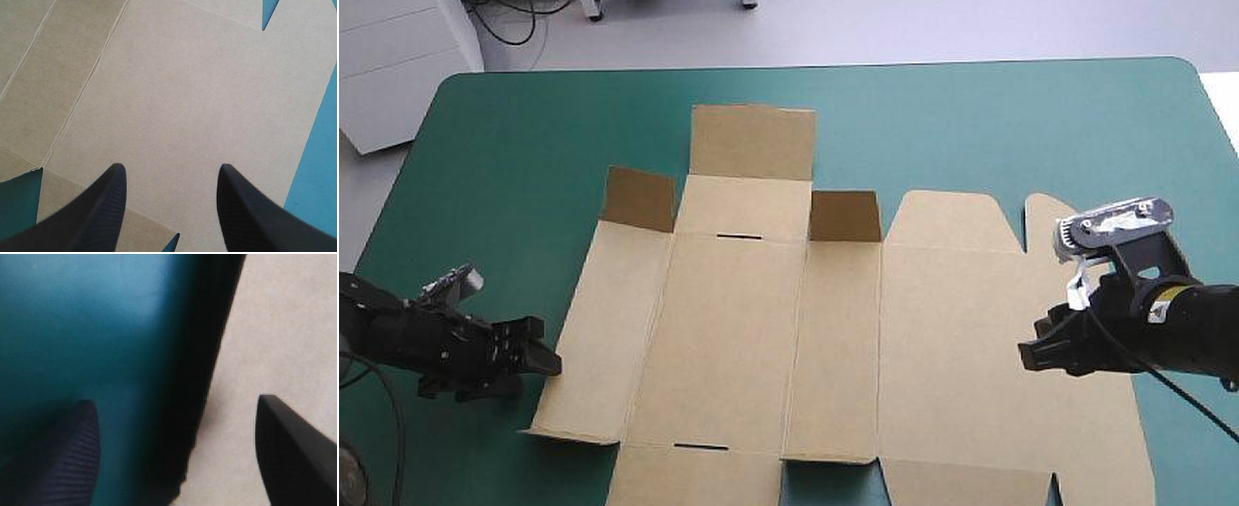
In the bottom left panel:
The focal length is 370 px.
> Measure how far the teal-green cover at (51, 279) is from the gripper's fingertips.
Looks like 2.4 in.
